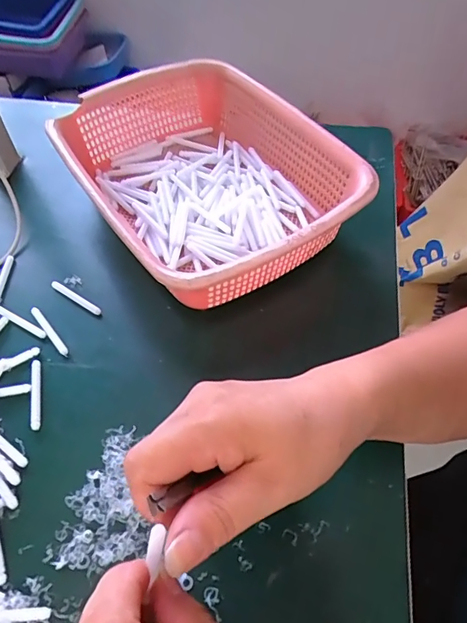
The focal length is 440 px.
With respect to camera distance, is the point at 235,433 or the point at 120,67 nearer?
the point at 235,433

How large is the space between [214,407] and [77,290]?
0.250 metres

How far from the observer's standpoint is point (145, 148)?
1.641 ft

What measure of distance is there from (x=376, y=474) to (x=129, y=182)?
1.189 ft

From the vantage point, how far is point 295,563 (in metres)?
0.281

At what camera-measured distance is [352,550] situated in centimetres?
28.5

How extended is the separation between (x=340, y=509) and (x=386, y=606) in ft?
0.190

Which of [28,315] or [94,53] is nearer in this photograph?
[28,315]

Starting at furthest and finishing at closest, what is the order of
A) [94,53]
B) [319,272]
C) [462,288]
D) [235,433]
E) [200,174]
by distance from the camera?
[94,53] → [462,288] → [200,174] → [319,272] → [235,433]

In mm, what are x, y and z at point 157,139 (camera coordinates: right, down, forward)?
(-86, -196, 505)

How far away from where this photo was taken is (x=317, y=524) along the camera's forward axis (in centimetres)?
29.3

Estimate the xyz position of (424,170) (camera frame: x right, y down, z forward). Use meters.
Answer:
(0.589, -0.432, 1.362)

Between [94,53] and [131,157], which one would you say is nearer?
[131,157]

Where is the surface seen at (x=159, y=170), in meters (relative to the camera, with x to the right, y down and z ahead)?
(-0.079, -0.150, 0.472)

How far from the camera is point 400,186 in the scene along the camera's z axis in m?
1.281

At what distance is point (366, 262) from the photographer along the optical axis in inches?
16.61

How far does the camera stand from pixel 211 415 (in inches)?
8.08

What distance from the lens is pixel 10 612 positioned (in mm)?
265

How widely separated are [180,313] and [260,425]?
207 millimetres

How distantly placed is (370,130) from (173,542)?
50.2 centimetres

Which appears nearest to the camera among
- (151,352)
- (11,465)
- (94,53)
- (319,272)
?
(11,465)

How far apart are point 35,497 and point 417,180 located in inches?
52.62

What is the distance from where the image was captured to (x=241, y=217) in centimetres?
43.9
